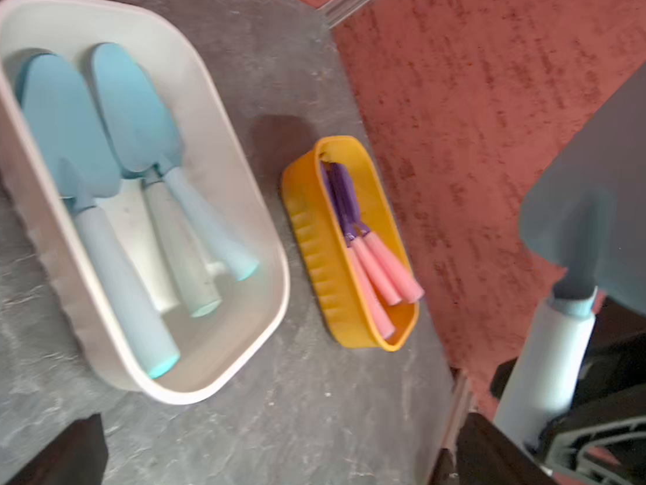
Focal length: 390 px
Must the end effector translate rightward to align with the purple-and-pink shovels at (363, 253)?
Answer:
yes
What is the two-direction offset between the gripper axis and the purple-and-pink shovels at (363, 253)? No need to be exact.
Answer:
5 inches to the right and 8 inches down
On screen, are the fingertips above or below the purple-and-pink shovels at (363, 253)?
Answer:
below
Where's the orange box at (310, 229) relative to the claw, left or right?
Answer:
right
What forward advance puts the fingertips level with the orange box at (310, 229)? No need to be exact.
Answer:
13 inches
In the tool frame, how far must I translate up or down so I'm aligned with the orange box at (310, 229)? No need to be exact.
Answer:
5 inches down
